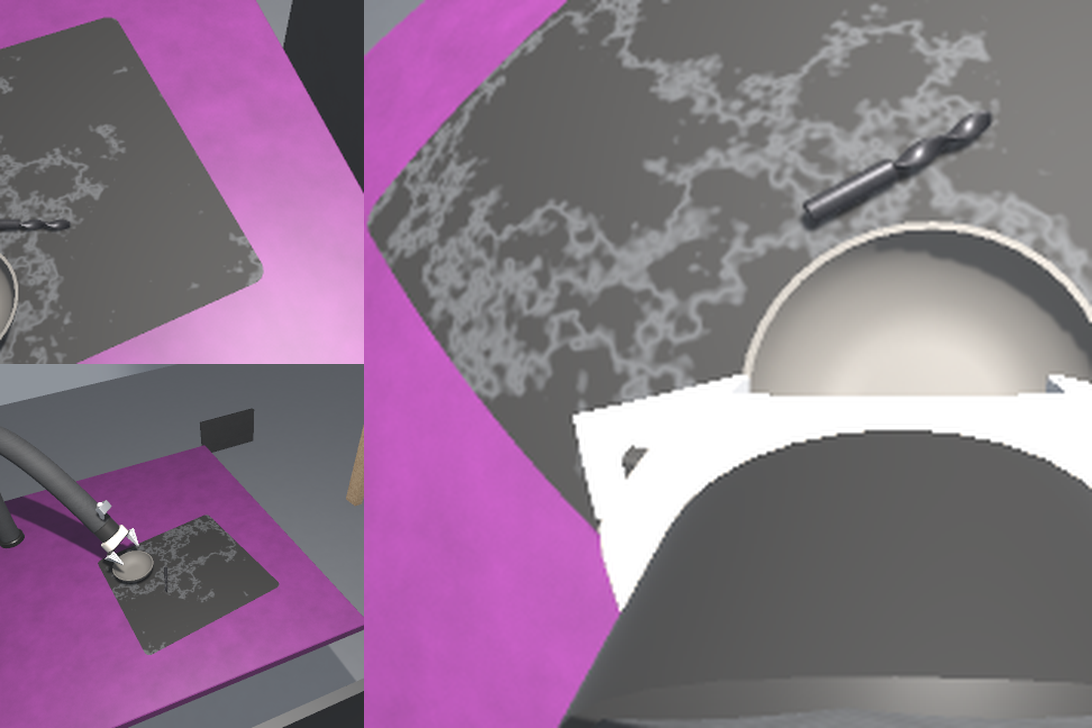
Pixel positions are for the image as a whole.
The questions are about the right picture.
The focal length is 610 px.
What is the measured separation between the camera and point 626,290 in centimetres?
27.1

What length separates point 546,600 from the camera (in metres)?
0.24

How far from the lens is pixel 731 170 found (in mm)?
272

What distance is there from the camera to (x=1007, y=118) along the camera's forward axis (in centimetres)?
23.7

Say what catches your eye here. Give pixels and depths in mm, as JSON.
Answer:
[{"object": "bowl", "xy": [927, 321], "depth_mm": 222}]

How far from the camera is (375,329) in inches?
12.44

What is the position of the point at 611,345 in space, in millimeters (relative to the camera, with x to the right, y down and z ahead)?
(-51, -7, 266)

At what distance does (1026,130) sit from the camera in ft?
0.77

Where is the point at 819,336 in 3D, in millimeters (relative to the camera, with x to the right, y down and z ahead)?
(34, -10, 225)

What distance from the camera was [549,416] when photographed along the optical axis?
26.6 cm

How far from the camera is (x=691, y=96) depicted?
0.29 m
